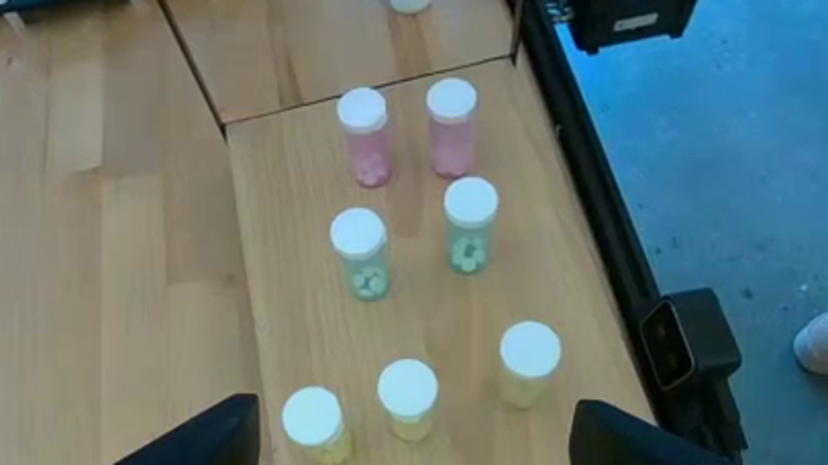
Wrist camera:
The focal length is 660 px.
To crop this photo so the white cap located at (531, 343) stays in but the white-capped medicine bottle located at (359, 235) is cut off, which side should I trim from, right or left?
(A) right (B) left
B
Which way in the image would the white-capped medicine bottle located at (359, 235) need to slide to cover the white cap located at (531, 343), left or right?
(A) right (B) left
A
